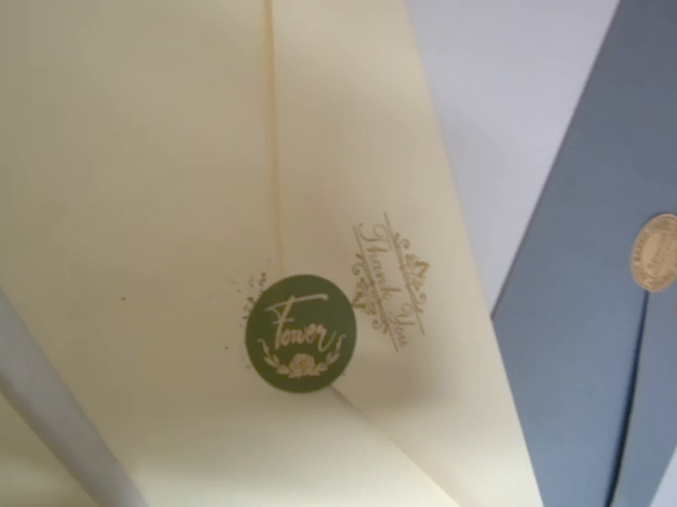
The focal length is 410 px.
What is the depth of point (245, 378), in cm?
11.3
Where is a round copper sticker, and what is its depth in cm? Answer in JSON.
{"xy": [662, 240], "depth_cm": 14.4}
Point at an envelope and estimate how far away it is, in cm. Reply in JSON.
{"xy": [164, 121], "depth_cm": 9.2}
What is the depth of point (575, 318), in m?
0.14
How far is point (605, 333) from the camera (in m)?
0.15
